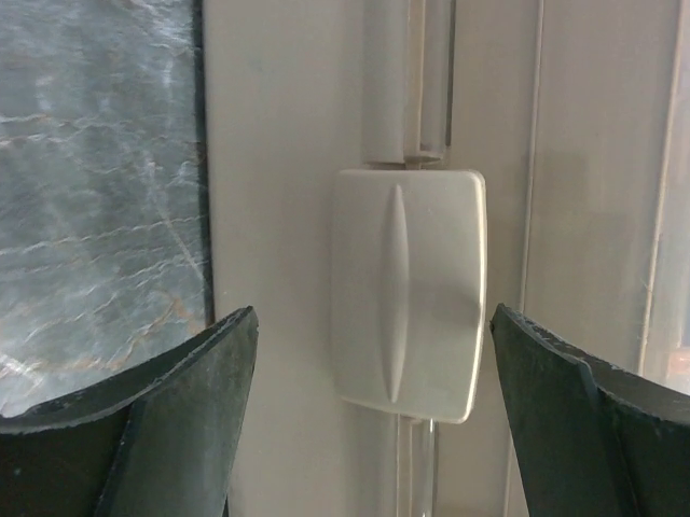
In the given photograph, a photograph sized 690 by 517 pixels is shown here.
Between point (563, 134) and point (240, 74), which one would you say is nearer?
point (563, 134)

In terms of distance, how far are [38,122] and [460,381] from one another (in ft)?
0.539

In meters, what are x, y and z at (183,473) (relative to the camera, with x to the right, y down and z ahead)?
(-0.032, 0.042, 0.094)

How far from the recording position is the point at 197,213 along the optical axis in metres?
0.226

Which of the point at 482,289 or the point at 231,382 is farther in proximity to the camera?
the point at 482,289

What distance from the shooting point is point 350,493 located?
0.196 m

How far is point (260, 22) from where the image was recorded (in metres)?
0.198

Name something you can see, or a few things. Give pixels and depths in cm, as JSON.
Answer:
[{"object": "beige latch", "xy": [408, 296], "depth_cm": 15.9}]

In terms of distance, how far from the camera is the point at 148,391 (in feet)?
0.277

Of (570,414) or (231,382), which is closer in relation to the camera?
(570,414)

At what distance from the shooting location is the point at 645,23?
0.144 m

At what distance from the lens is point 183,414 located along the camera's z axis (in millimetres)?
94

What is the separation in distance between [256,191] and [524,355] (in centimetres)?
13.5

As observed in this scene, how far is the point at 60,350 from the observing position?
6.80 inches

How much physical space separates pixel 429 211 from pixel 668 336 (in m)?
0.099

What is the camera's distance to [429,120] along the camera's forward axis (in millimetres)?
166

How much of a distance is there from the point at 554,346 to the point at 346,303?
8.6 cm

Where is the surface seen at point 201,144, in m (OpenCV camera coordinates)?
(-0.067, -0.053, 0.224)
